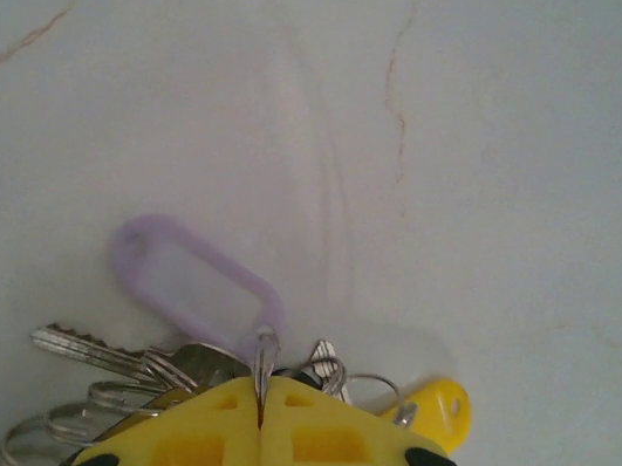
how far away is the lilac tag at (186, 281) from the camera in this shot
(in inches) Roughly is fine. 5 in
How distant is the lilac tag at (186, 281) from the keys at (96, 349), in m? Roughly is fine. 0.03 m
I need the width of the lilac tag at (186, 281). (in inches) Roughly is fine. 1 in
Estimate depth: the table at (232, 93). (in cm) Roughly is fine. 14 cm
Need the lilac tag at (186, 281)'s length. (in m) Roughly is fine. 0.05 m
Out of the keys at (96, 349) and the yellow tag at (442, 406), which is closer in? The keys
